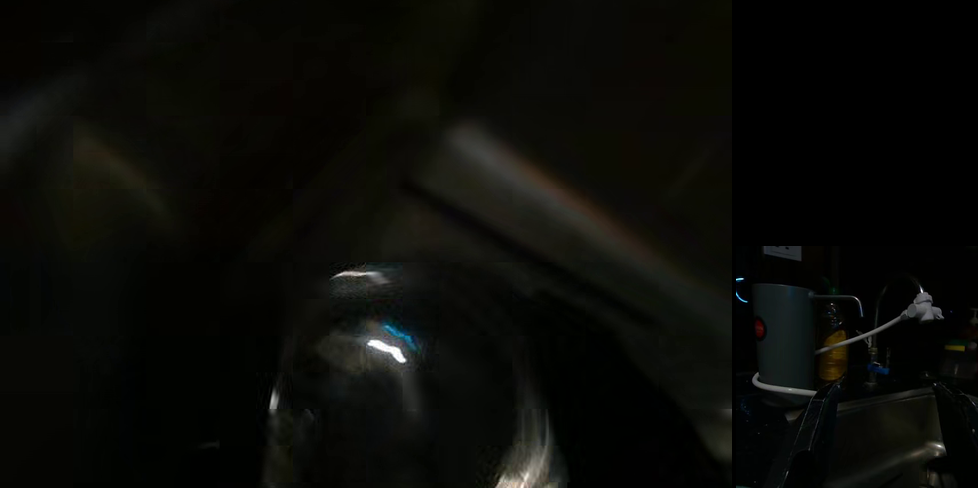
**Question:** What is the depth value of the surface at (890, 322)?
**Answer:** 46.3 centimetres.

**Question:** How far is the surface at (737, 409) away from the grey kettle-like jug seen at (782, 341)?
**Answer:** 15.9 centimetres.

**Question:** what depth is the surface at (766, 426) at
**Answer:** 36.1 centimetres.

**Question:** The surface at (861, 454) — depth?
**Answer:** 52.6 centimetres.

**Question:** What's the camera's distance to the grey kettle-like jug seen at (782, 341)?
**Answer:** 40.4 centimetres.

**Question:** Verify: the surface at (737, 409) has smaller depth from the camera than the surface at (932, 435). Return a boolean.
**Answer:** True

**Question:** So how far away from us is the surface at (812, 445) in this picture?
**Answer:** 6.8 centimetres.

